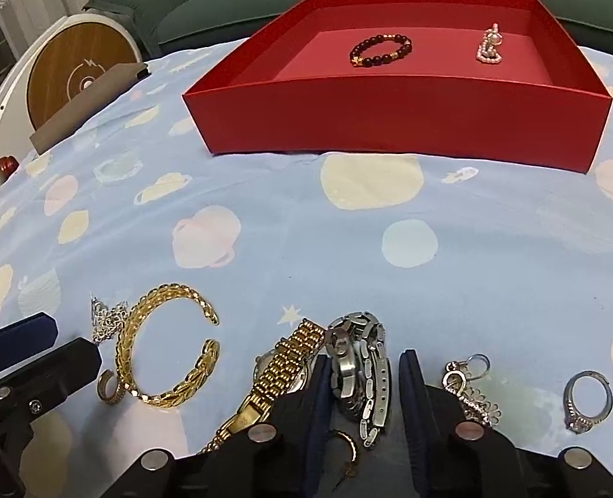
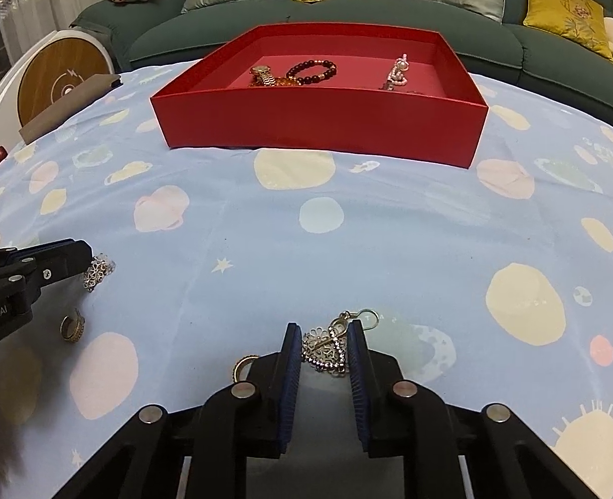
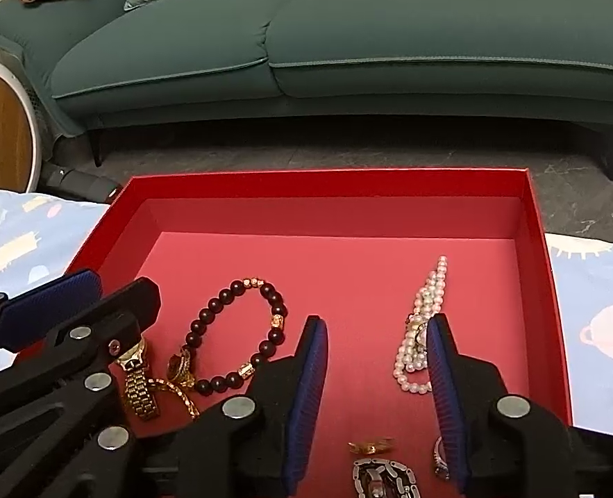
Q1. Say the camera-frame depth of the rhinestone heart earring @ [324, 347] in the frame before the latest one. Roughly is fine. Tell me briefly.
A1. It's 12 cm away.

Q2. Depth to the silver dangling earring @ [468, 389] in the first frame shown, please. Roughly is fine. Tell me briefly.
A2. Approximately 11 cm.

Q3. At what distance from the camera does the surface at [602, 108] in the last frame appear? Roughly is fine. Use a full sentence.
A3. The surface at [602, 108] in the last frame sits about 59 cm away.

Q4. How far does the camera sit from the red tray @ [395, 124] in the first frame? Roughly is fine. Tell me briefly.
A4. I'd say 18 cm.

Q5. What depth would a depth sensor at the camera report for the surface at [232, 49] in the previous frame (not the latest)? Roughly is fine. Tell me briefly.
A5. Somewhere near 29 cm.

